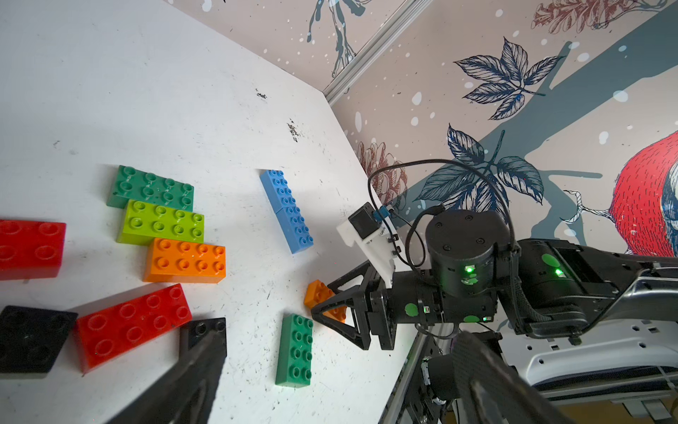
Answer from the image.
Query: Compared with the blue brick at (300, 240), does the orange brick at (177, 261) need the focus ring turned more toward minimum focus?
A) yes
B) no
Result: A) yes
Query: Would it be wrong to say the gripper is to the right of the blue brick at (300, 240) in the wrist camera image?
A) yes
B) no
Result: B) no
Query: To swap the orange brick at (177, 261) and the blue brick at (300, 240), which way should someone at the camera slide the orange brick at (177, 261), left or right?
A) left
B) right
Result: B) right
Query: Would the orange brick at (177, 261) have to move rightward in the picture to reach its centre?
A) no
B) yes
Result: B) yes
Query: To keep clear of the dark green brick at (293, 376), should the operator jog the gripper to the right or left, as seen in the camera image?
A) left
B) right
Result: B) right
